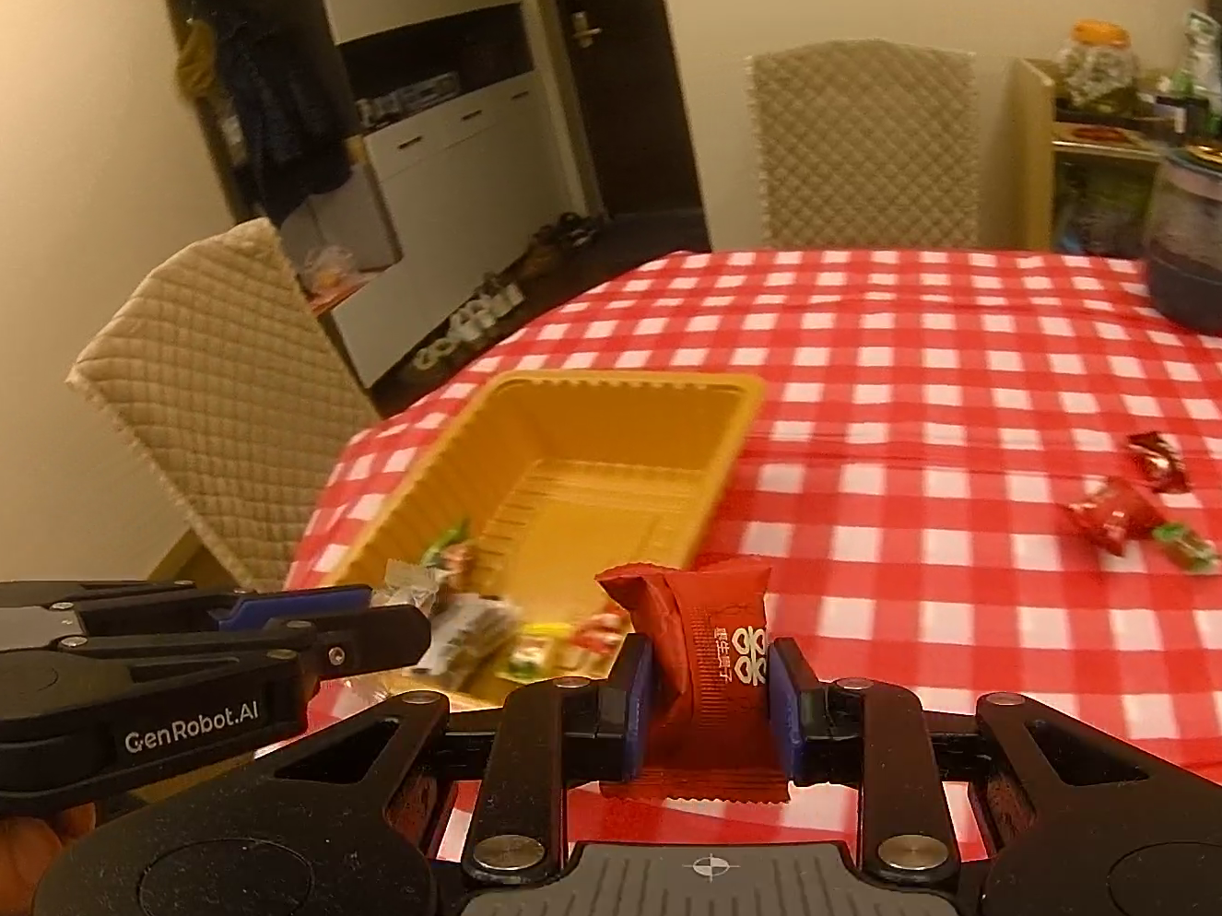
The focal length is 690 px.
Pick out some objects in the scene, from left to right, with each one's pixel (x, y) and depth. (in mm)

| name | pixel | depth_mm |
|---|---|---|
| beige quilted chair | [218, 369] | 822 |
| dark jacket | [294, 137] | 1736 |
| yellow plastic tray | [559, 479] | 503 |
| beige quilted chair | [866, 143] | 1159 |
| plastic jar orange lid | [1085, 31] | 944 |

